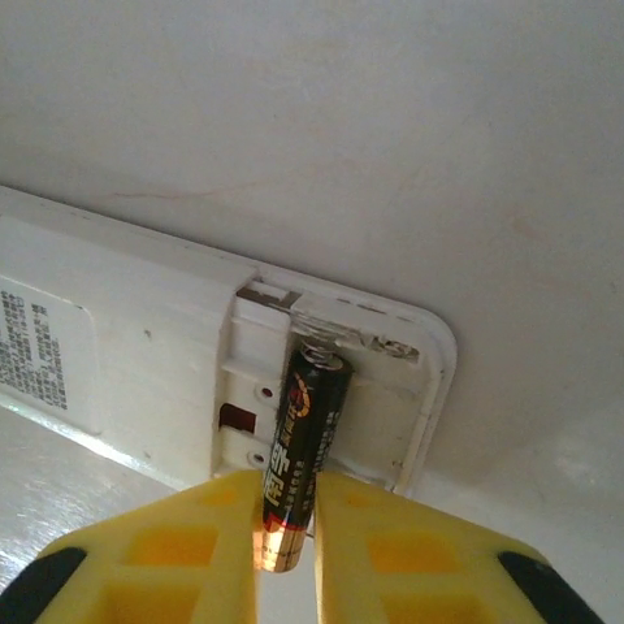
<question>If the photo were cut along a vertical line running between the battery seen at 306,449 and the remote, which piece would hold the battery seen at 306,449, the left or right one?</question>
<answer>right</answer>
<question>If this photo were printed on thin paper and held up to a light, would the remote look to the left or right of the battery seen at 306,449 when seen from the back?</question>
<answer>right</answer>
